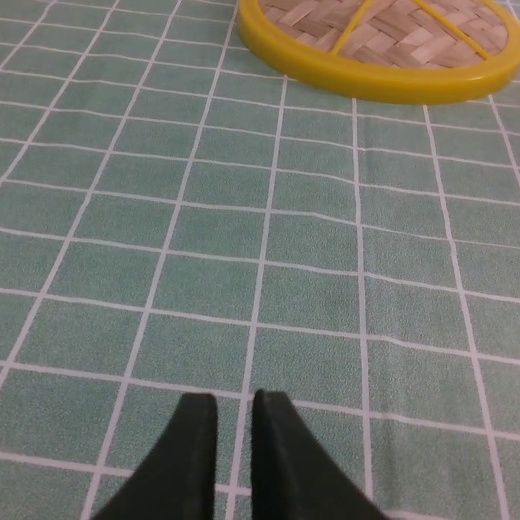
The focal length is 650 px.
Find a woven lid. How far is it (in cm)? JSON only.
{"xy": [406, 33], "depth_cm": 47.0}
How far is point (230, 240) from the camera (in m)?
0.332
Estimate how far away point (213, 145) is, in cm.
39.7
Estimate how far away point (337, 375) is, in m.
0.274
